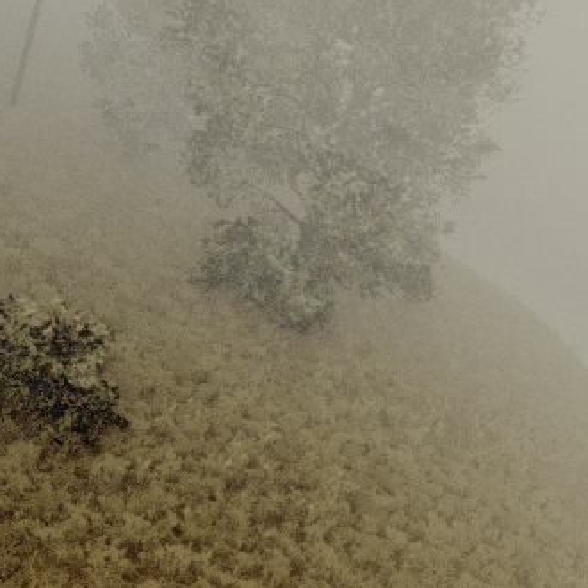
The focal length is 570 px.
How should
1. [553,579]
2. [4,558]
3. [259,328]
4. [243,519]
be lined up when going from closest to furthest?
1. [4,558]
2. [243,519]
3. [553,579]
4. [259,328]

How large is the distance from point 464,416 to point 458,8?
12.8m

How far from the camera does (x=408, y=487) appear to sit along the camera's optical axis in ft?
48.5

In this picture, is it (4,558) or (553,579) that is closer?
(4,558)

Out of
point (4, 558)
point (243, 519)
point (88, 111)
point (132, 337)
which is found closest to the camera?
point (4, 558)

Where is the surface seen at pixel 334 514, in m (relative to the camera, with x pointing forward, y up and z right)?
(12.76, -5.18, 0.93)

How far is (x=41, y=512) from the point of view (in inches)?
427

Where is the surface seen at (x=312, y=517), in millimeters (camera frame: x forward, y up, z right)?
(12468, -5118, 416)

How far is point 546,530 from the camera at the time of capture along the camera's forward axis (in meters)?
14.7

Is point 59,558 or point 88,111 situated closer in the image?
point 59,558

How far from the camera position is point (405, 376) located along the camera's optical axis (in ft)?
65.8

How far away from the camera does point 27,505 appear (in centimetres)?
1050

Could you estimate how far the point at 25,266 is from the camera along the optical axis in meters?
18.9

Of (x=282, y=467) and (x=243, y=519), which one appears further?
(x=282, y=467)

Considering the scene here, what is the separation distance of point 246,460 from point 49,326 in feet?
16.4

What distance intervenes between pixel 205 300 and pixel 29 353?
9.93m

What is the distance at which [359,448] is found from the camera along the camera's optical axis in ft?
49.6

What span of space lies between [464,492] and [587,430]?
1053cm

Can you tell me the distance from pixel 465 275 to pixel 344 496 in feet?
93.6

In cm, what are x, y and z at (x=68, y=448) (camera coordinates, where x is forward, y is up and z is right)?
(1248, -331, -462)
